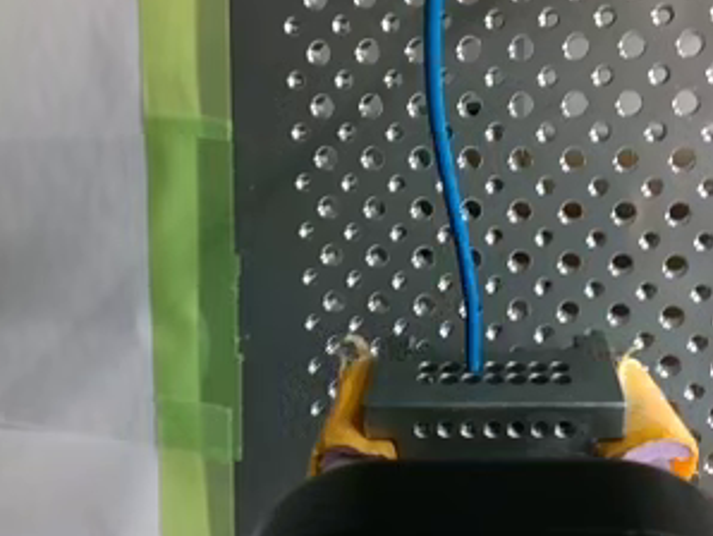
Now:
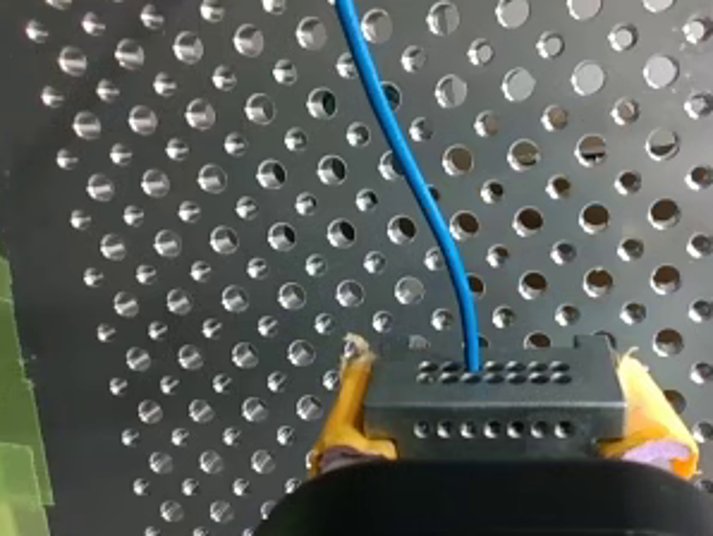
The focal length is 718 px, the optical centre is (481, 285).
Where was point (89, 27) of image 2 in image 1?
[341, 81]
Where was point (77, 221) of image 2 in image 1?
[304, 231]
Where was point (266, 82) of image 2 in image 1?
[480, 138]
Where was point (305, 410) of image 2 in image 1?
hidden
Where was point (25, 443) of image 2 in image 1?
[226, 405]
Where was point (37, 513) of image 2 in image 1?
[226, 465]
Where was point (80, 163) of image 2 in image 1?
[315, 186]
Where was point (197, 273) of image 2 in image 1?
[397, 282]
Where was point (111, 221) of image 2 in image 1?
[333, 234]
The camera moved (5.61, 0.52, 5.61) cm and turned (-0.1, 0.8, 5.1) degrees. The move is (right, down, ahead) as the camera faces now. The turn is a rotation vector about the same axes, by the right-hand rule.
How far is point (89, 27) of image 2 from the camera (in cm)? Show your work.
In image 1: (341, 81)
Lens distortion: small
With the camera's turn undone = (341, 81) rotated by (0.1, -0.8, -5.1) degrees = (313, 93)
Parallax in x = 313 - 89 = 224 px
Pixels from centre = 313 - 481 = -168 px
Depth = (focal length · move right - pixels from centre · move ahead) / parallax = (718 · 5.61 - (-168) · 5.61) / 224 = (4027.98 - (-942.48)) / 224 = 4970.46 / 224 = 22.2 cm
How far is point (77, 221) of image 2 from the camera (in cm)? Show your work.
In image 1: (304, 231)
Lens distortion: small
With the camera's turn undone = (304, 231) rotated by (0.1, -0.8, -5.1) degrees = (289, 246)
Parallax in x = 289 - 77 = 212 px
Pixels from centre = 289 - 481 = -192 px
Depth = (focal length · move right - pixels from centre · move ahead) / parallax = (718 · 5.61 - (-192) · 5.61) / 212 = (4027.98 - (-1077.12)) / 212 = 5105.1 / 212 = 24.1 cm
